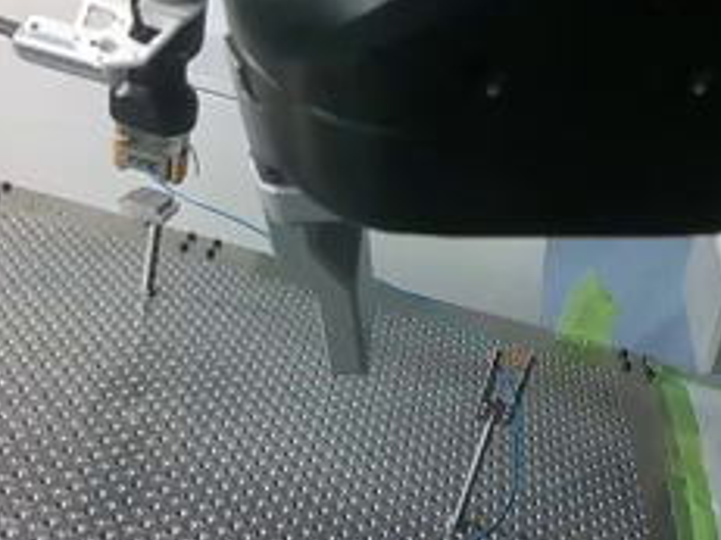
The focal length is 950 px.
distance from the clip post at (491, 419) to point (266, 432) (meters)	0.211
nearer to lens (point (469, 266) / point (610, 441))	point (610, 441)
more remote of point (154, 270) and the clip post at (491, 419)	point (154, 270)
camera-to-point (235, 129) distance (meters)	1.550
